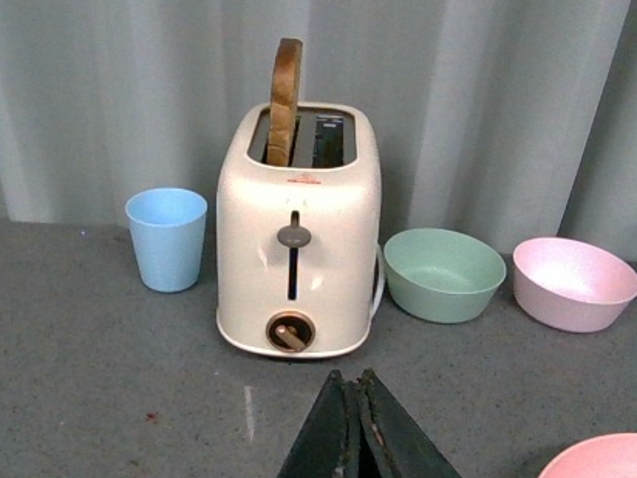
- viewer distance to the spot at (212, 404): 0.481 meters
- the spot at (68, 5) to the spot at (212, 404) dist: 0.420 meters
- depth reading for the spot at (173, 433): 0.452 meters
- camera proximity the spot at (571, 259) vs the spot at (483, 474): the spot at (483, 474)
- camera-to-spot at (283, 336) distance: 0.490 meters
